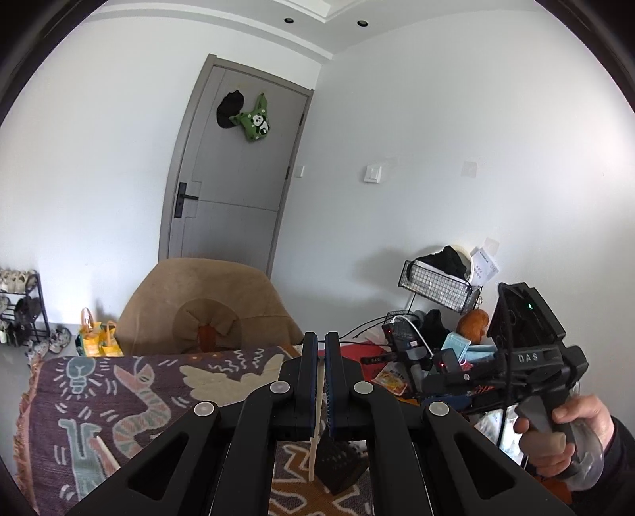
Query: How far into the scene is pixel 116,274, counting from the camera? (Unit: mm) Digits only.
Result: 1224
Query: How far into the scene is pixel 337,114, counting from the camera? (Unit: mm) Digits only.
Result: 1309
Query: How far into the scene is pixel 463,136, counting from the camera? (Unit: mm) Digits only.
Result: 714
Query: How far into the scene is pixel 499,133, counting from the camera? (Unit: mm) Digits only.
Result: 588
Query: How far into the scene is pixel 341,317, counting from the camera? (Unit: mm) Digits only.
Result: 1268
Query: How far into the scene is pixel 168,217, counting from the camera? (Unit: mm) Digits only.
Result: 1335
